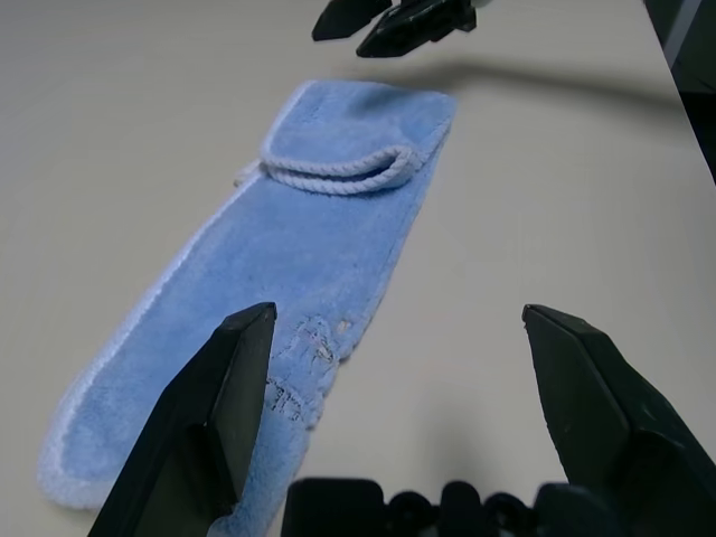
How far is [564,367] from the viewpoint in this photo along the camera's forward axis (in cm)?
9.9

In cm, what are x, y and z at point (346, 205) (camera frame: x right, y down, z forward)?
(-0.7, -4.1, 26.9)

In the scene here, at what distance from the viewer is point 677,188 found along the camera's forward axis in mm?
282

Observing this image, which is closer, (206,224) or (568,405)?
(568,405)

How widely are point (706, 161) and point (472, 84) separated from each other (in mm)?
194

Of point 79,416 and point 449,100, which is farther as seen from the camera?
point 449,100

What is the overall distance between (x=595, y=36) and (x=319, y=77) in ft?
0.994

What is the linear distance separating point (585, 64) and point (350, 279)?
1.202 ft

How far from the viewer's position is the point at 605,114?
0.355 metres

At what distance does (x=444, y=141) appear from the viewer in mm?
331

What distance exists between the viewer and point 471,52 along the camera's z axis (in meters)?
0.460

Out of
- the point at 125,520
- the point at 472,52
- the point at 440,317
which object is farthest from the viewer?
the point at 472,52

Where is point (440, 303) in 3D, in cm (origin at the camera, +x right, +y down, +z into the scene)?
(4.2, 1.6, 22.5)

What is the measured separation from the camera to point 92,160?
0.330 metres

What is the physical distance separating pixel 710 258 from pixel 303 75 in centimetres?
36.4

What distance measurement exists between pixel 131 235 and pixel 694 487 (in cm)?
28.0

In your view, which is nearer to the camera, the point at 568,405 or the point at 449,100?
the point at 568,405

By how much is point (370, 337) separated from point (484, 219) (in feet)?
0.361

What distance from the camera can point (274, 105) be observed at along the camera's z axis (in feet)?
1.258

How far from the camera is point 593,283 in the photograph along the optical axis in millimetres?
228

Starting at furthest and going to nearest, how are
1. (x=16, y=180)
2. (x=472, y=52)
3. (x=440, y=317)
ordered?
(x=472, y=52) > (x=16, y=180) > (x=440, y=317)

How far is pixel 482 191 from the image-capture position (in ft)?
0.942

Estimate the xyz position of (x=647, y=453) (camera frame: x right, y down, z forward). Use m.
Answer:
(0.049, 0.031, 0.074)
